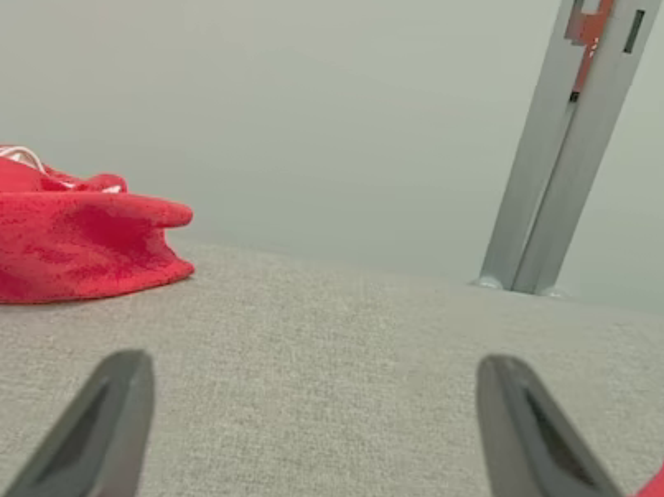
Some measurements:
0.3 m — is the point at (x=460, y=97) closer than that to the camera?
nope
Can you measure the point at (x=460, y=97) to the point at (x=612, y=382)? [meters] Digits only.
0.389
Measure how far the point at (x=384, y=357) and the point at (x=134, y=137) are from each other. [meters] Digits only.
0.452
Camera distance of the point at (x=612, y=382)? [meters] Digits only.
0.380
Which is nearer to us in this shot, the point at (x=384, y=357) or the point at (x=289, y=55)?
point at (x=384, y=357)
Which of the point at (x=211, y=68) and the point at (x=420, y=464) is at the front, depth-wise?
point at (x=420, y=464)
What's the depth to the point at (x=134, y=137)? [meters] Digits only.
0.736
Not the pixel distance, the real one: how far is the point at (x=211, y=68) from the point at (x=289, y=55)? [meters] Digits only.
0.068
